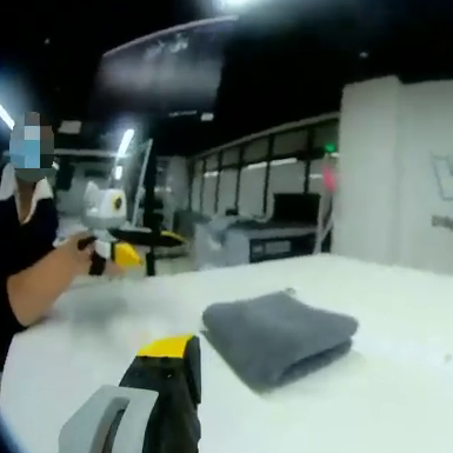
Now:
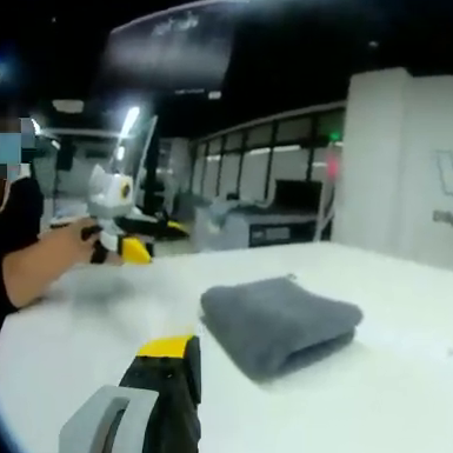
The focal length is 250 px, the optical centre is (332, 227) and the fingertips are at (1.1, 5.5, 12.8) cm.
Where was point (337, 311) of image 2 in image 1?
[334, 322]
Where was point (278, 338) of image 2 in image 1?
[278, 350]
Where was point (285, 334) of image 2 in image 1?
[284, 347]
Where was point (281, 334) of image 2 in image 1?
[281, 347]
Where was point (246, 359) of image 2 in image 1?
[248, 372]
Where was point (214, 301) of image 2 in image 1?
[216, 318]
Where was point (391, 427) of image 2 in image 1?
[387, 432]
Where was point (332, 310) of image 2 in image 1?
[329, 321]
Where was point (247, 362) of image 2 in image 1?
[249, 375]
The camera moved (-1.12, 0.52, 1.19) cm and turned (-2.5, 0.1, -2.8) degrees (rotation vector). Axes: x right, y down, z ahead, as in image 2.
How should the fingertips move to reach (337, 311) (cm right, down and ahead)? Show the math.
Same point in image 1: (334, 322)
Lens distortion: small
Without the rotation = (334, 322) rotated by (2.5, -0.1, 2.8) degrees = (329, 310)
Disparity in x = 329 - 337 = -8 px, too small to triangulate
Estimated depth: about 33.0 cm
Right of the camera: about 0.6 cm
Down from the camera: about 11.5 cm
From the fingertips = (right, down, depth) - fingertips = (0.6, 11.5, 33.0) - (1.1, 5.5, 12.8) = (-0.5, 6.0, 20.2) cm
Between the fingers? no
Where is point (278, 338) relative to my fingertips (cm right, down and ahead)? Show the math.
Same point in image 1: (278, 350)
Lens distortion: too large to triangulate
Estimated depth: about 25.4 cm
Right of the camera: about -6.1 cm
Down from the camera: about 12.3 cm
From the fingertips = (right, down, depth) - fingertips = (-6.1, 12.3, 25.4) - (1.1, 5.5, 12.8) = (-7.2, 6.8, 12.6) cm
Between the fingers? no
